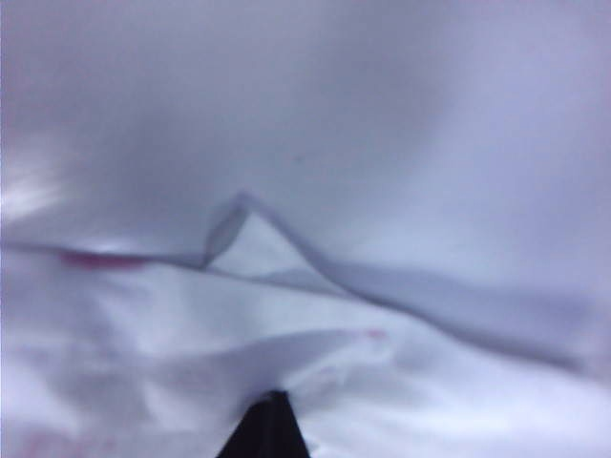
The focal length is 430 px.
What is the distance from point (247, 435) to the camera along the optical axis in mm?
81

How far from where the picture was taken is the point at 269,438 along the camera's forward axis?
0.263ft

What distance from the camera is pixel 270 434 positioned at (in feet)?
0.266
